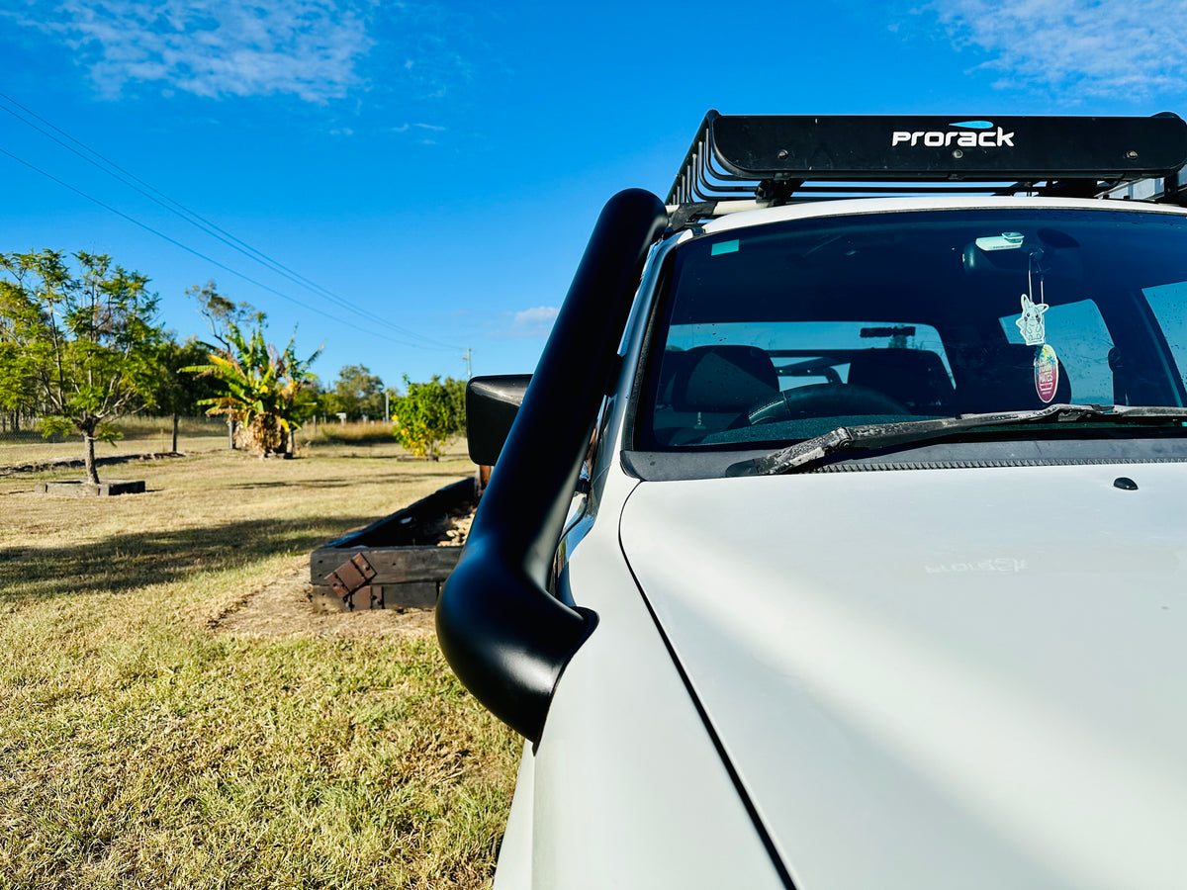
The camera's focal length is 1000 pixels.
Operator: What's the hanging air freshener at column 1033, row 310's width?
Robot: 0.05 m
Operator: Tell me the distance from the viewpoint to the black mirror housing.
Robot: 2.19 m
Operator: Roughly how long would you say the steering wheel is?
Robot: 0.34 m
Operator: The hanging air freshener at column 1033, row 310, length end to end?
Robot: 0.20 m
